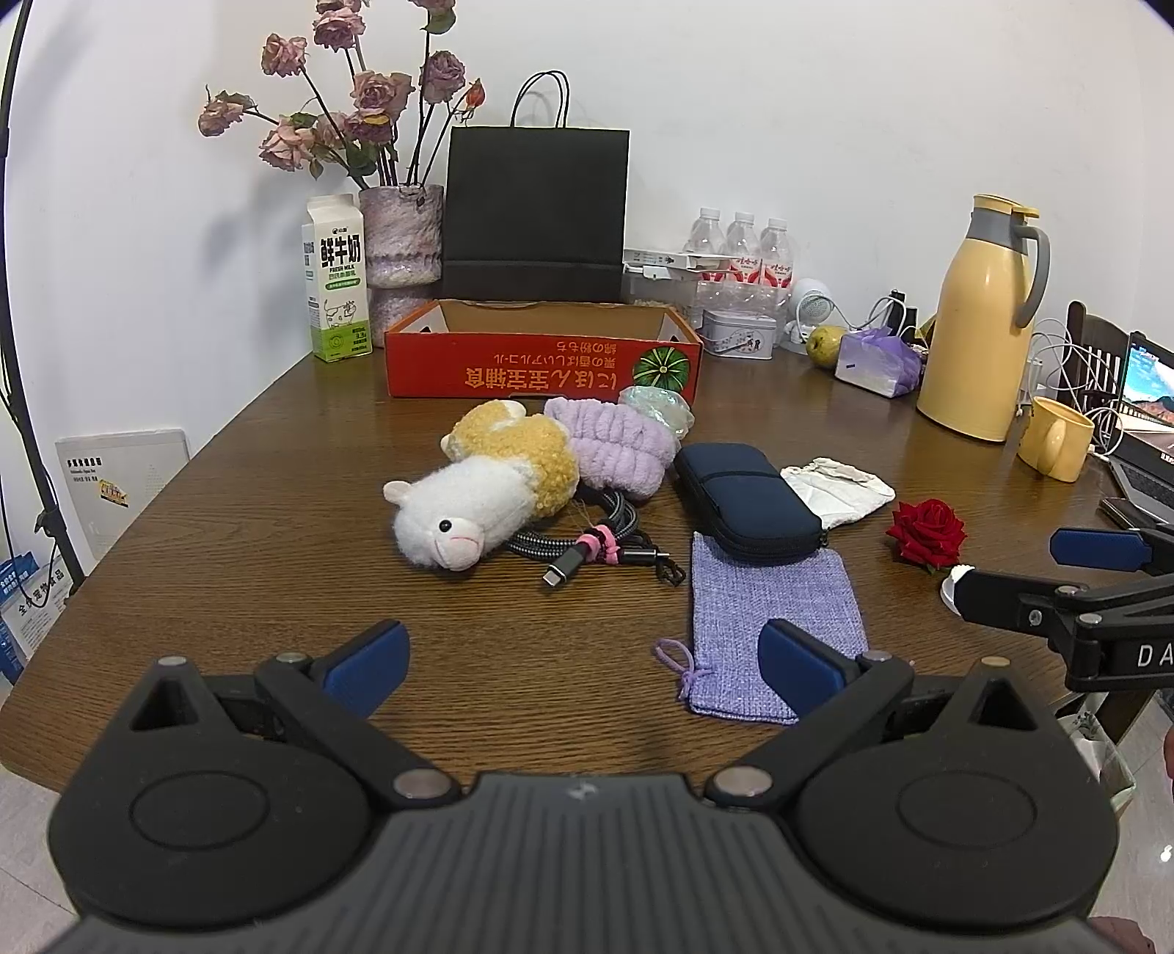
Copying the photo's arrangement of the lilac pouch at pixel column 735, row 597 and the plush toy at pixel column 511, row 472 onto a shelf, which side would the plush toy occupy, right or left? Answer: left
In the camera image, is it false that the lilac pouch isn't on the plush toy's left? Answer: no
